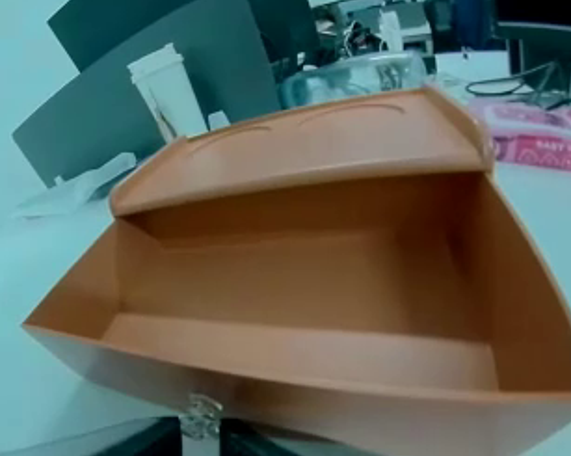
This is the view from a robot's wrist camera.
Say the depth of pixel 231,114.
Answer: 52.8 cm
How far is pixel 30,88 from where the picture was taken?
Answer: 86.2 cm
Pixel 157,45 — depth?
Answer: 46.1 cm
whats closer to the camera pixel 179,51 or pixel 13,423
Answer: Pixel 13,423
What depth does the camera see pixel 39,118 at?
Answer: 57.4 cm
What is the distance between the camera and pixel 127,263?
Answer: 21.3 cm
